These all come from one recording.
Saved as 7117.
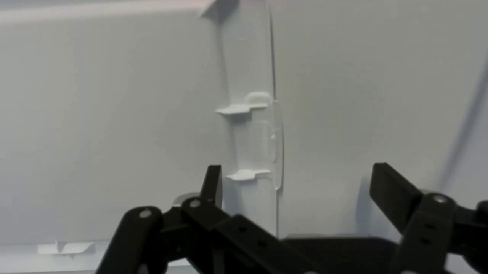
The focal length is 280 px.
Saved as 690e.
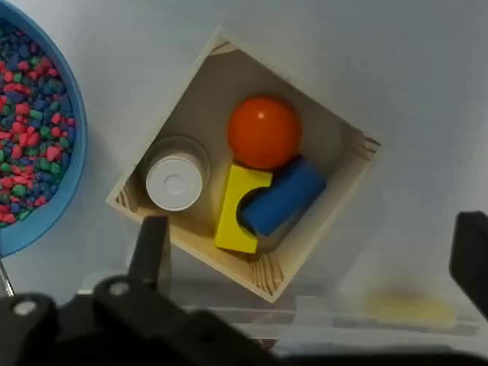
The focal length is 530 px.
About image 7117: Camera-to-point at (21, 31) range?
13.9 cm

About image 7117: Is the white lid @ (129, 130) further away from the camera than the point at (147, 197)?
No

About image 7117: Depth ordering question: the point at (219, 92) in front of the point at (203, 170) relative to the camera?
Yes

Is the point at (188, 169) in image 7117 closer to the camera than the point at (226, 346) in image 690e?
No

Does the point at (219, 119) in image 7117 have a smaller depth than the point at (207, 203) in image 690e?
Yes

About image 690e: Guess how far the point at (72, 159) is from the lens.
35.3 cm

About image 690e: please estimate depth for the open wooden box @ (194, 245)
37.3 cm

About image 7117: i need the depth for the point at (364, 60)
14.2 cm

